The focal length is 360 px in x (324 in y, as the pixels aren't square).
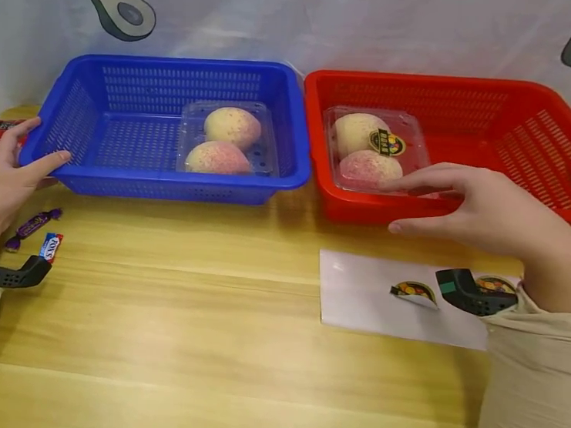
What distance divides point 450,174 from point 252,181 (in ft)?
0.620

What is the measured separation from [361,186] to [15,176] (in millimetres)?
410

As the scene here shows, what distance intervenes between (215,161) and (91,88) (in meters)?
0.272

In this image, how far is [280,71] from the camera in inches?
21.29

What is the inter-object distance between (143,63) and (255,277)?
39.9cm

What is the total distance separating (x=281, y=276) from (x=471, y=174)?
0.229 meters

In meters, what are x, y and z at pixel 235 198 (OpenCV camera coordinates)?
(-0.067, -0.023, 0.485)

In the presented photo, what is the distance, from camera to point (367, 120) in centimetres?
53.8

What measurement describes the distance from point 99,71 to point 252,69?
0.797 ft

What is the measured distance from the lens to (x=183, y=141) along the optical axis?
482 millimetres

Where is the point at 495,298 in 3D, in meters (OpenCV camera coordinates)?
(0.170, 0.078, 0.364)

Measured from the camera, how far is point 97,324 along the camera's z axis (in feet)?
1.249

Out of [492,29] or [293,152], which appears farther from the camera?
[492,29]

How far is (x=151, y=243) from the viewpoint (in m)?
0.452

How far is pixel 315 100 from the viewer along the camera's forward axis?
19.99 inches

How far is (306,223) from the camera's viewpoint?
519 millimetres

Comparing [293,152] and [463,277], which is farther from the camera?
[293,152]

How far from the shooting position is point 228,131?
49.8cm

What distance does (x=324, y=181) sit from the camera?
433 millimetres

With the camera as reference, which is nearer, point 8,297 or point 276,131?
point 8,297

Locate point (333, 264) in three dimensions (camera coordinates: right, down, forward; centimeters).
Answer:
(5.6, 6.9, 48.6)
